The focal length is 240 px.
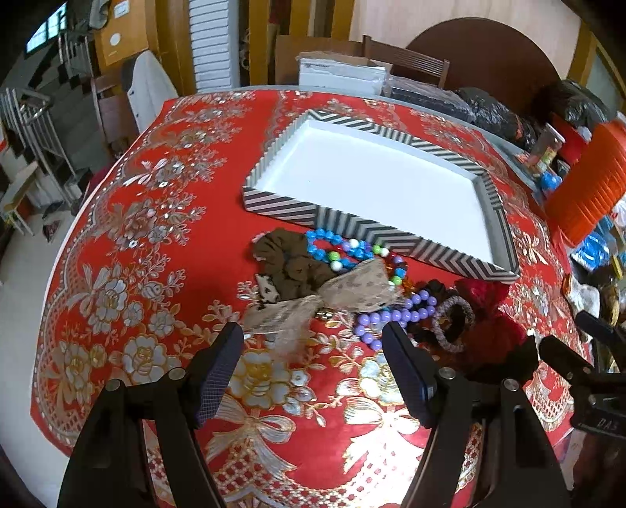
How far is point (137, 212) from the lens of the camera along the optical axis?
247mm

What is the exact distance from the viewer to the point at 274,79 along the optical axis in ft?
2.802

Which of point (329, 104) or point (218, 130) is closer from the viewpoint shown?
point (218, 130)

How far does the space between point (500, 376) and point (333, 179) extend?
0.289 metres

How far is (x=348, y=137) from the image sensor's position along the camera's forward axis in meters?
0.355

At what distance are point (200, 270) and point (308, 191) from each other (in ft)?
0.495

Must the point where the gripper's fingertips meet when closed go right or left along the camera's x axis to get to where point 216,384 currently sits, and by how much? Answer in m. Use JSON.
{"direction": "left", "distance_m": 0.035}

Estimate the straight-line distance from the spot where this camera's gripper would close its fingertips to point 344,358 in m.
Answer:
0.072

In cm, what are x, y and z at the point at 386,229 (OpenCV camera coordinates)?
(6.7, -3.1, 21.4)

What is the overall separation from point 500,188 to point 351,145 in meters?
0.315

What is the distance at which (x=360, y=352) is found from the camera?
18.6cm

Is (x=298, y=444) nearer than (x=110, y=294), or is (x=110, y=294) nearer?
(x=298, y=444)

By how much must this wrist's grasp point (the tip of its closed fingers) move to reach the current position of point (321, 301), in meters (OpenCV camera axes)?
(0.006, -0.005, 0.049)

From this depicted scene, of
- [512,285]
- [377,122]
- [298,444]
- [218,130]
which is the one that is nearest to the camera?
[298,444]

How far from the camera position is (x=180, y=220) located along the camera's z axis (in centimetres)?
24.3

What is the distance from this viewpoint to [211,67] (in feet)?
2.453

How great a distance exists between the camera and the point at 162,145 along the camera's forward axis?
0.332 meters

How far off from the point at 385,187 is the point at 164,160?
33.9 cm

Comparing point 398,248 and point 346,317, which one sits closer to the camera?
point 346,317

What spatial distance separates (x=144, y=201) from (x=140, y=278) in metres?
0.123

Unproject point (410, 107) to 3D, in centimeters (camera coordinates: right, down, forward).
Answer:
(26.9, -43.2, 52.8)

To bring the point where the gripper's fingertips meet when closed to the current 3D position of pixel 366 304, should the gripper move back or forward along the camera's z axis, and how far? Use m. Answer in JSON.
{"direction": "forward", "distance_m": 0.059}

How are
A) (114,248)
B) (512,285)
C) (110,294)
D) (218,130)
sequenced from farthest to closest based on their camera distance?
(218,130) > (512,285) > (114,248) > (110,294)

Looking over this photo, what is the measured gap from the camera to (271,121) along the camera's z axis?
38.0cm

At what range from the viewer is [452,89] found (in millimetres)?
721

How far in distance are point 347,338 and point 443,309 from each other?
89 mm

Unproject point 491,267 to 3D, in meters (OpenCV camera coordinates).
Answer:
(0.188, 0.005, 0.204)
